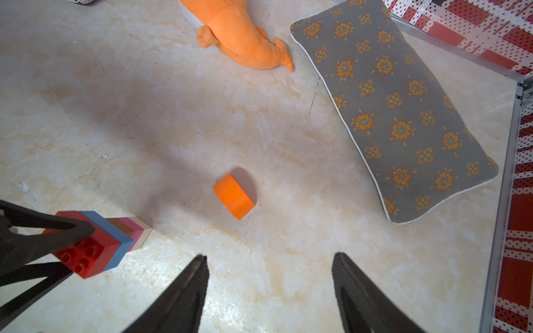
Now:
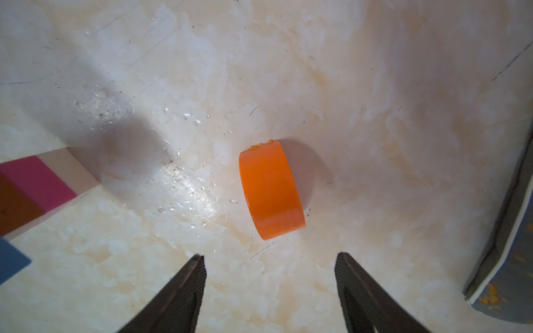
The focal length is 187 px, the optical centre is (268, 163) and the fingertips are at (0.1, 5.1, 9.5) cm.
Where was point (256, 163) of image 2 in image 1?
[223, 187]
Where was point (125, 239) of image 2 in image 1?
[166, 259]
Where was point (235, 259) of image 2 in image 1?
[230, 250]
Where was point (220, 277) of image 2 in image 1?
[225, 268]
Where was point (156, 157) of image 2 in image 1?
[176, 204]
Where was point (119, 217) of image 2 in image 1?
[162, 246]
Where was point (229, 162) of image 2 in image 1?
[211, 192]
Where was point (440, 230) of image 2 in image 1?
[338, 183]
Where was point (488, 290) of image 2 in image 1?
[386, 203]
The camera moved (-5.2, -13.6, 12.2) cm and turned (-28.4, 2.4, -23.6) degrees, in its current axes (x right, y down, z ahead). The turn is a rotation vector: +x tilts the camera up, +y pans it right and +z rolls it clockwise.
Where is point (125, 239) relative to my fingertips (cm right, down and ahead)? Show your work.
Match in image 1: (166, 259)
Lens distortion: small
With the camera's turn undone = (166, 259) rotated by (28.4, -2.4, 23.6) degrees = (152, 115)
Shift in y = 115 - 239 = -124 px
Pixels from centre = 115 - 163 = -48 px
Depth = (focal length * move down - pixels from centre * move ahead) / shift = (187 * (-13.6) - (-48) * 12.2) / (-124) = (-2543.2 - (-585.6)) / (-124) = -1957.6 / (-124) = 15.8 cm
Right of the camera ~ -12.1 cm
Down from the camera ~ 5.9 cm
Offset = (right, down, depth) - fingertips = (-12.1, 5.9, 15.8) - (0.1, 5.1, 9.5) = (-12.2, 0.8, 6.3) cm
Would the fingertips close on that exact spot? no
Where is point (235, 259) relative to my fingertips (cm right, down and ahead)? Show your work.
Match in image 1: (230, 250)
Lens distortion: small
With the camera's turn undone = (230, 250) rotated by (28.4, -2.4, 23.6) degrees = (213, 132)
Shift in y = 132 - 259 = -127 px
Pixels from centre = 132 - 163 = -31 px
Depth = (focal length * move down - pixels from centre * move ahead) / shift = (187 * (-13.6) - (-31) * 12.2) / (-127) = (-2543.2 - (-378.2)) / (-127) = -2165 / (-127) = 17.0 cm
Right of the camera ~ -3.0 cm
Down from the camera ~ 8.1 cm
Offset = (right, down, depth) - fingertips = (-3.0, 8.1, 17.0) - (0.1, 5.1, 9.5) = (-3.1, 3.0, 7.5) cm
Would the fingertips close on that exact spot? no
